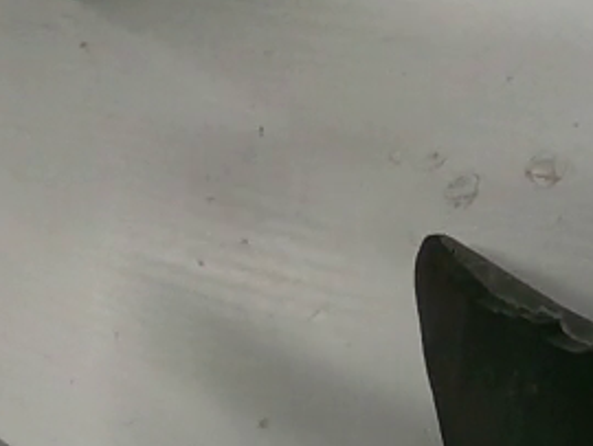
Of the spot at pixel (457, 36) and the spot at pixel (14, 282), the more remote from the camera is the spot at pixel (14, 282).
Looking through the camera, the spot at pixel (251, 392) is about 7.6 in away.
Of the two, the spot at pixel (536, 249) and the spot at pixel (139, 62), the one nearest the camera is the spot at pixel (536, 249).
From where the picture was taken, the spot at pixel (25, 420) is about 9.4 in away.
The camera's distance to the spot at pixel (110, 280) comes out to 8.6 in.
